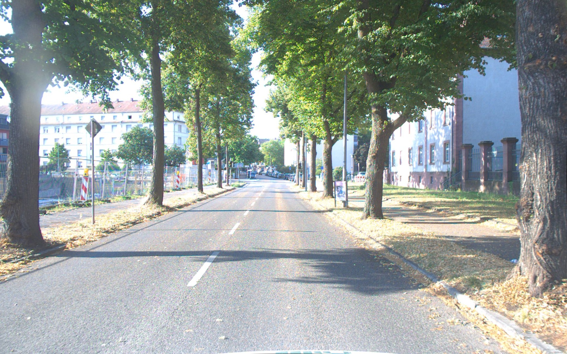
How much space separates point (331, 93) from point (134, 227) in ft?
54.9

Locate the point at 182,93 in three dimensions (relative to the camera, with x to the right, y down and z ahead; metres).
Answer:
(-7.02, -5.13, 31.70)

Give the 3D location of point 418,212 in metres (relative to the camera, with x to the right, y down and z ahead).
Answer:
(5.43, 1.51, 19.78)

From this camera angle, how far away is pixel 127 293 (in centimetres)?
641

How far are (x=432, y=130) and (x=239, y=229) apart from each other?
36.3 metres

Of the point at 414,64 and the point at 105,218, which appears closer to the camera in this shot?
the point at 414,64

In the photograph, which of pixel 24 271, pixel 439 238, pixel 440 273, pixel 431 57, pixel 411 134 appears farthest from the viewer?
pixel 411 134

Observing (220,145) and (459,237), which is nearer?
(459,237)

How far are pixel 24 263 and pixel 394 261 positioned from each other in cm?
683

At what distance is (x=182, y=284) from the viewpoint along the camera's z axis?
685 centimetres

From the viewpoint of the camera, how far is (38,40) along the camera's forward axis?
35.2ft

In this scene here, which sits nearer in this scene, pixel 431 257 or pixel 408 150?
pixel 431 257

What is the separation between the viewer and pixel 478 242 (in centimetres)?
1055

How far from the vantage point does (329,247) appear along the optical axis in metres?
10.6

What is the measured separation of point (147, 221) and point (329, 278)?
36.8 feet

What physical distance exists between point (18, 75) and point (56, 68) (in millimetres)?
718

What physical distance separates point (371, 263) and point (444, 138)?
1462 inches

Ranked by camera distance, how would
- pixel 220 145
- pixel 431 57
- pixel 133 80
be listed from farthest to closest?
pixel 220 145
pixel 133 80
pixel 431 57

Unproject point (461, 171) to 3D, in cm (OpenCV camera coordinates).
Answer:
(1451, -22, 3994)

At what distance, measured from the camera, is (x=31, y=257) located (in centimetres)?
924

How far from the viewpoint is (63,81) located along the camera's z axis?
9.83 m

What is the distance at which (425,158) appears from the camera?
4840 cm

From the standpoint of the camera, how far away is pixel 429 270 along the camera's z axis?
752 centimetres
